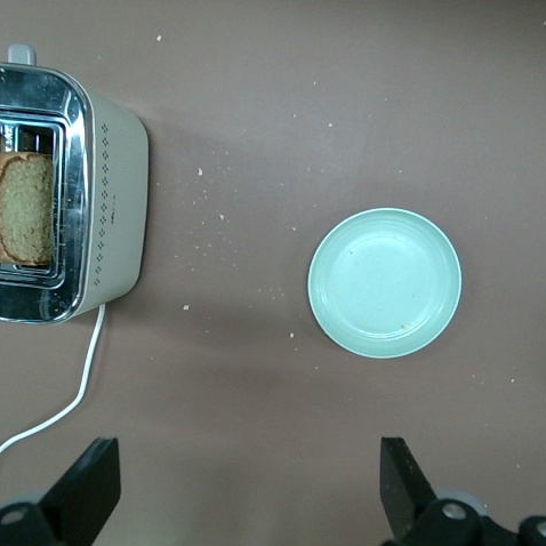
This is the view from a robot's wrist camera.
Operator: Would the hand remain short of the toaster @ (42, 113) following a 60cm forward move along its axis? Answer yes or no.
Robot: No.
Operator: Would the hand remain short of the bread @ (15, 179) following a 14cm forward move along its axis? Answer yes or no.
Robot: Yes.
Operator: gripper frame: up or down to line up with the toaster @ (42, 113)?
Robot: You'd move up.
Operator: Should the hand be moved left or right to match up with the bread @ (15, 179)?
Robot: That's left.
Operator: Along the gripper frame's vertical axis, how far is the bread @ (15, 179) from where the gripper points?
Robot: You'd move 13.1cm up.
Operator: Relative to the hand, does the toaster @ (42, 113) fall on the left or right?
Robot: Going by the photo, left.
